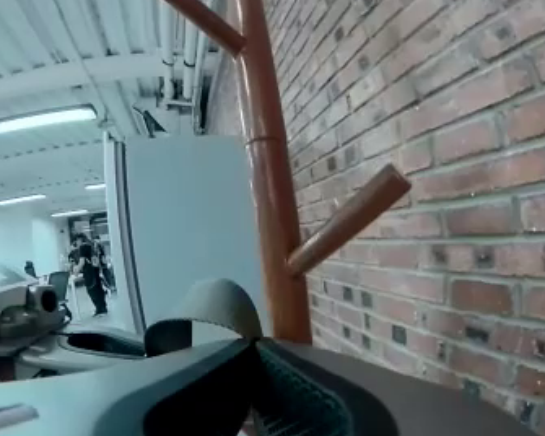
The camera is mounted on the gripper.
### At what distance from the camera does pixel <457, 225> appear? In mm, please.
~338 mm

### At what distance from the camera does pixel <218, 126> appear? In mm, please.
~2052 mm

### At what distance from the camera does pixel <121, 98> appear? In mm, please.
~2348 mm

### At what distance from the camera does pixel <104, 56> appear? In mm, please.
~1718 mm

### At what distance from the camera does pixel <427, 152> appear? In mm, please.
~375 mm

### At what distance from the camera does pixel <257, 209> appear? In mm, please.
~168 mm

